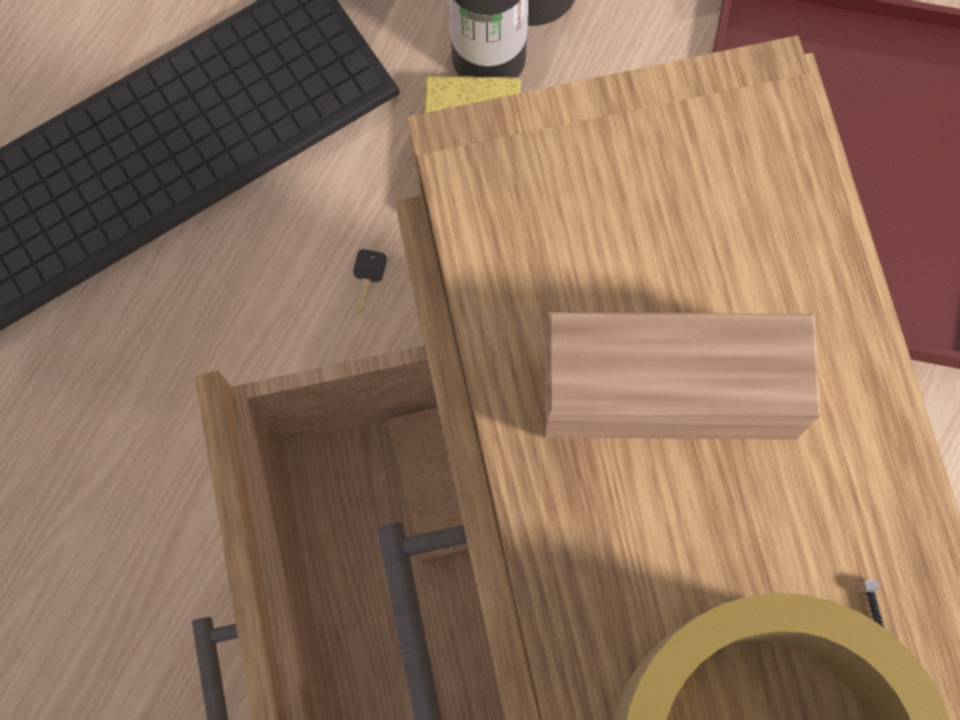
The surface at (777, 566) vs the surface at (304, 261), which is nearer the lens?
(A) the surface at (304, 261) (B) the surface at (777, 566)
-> B
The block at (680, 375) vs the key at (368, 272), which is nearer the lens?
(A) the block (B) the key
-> A
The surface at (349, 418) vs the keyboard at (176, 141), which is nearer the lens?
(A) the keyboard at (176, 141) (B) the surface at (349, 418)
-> B
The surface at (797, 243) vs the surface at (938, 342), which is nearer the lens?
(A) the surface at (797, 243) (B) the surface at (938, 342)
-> A
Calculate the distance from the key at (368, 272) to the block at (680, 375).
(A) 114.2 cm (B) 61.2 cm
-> B
